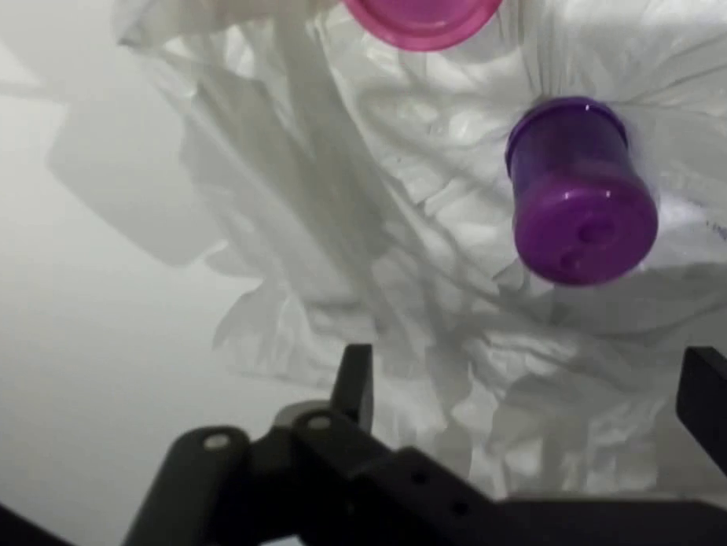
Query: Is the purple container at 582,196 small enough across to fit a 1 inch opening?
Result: no
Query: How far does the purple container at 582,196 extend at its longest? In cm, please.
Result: I'd guess 6.9 centimetres.
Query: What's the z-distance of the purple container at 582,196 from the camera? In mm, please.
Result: Roughly 178 millimetres from the viewpoint.
